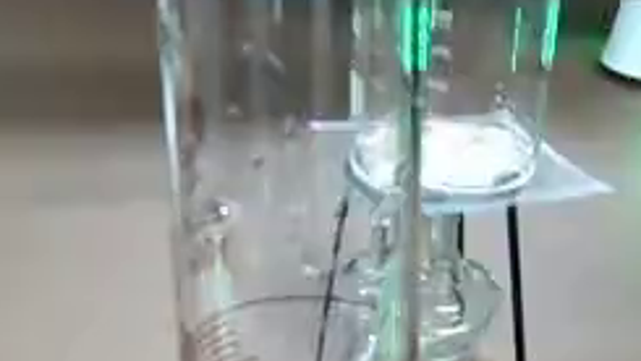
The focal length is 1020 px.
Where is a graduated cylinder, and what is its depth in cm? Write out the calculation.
Pixel: (289, 323)
Endpoints: (179, 330), (417, 330)
Apparent size = 417 − 179 = 238 px
True size ≈ 2.9 cm
Distance = focal length × true size ÷ apparent size = 1020 × 2.9 ÷ 238 = 12.4 cm
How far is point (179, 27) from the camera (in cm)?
11.3
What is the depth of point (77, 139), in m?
0.910
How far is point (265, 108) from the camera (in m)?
0.112
